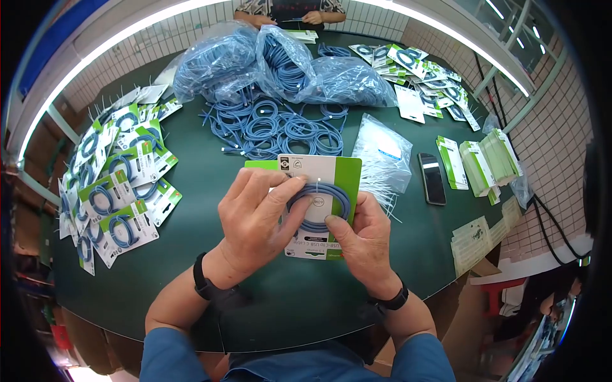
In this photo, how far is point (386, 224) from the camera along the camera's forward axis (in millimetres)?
228

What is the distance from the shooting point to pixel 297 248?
0.997 ft

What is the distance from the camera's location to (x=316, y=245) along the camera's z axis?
294 mm

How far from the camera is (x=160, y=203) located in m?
0.38

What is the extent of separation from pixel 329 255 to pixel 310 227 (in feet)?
0.27

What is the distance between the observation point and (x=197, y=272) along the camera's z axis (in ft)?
0.77

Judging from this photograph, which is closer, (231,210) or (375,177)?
(231,210)

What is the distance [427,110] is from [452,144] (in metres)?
0.17

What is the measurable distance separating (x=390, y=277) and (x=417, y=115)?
57.6cm

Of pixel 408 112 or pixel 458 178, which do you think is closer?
pixel 458 178

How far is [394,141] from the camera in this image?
0.47 meters

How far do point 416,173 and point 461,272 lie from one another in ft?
1.04

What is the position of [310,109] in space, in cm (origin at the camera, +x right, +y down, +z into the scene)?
(3.4, -24.1, 56.6)

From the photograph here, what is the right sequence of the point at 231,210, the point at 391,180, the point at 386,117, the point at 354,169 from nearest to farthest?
the point at 231,210 → the point at 354,169 → the point at 391,180 → the point at 386,117

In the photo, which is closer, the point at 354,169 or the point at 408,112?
the point at 354,169

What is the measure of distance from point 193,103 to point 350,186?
1.933ft

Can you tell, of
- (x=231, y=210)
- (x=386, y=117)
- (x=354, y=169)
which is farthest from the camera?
(x=386, y=117)

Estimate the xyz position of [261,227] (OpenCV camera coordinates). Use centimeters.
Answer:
(-3.7, 3.9, 18.7)

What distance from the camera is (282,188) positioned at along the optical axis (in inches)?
7.98

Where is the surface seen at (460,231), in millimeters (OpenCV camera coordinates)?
(463, 124, 412)

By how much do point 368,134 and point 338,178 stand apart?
0.31 metres

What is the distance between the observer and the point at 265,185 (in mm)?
202

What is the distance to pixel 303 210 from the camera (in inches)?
9.26
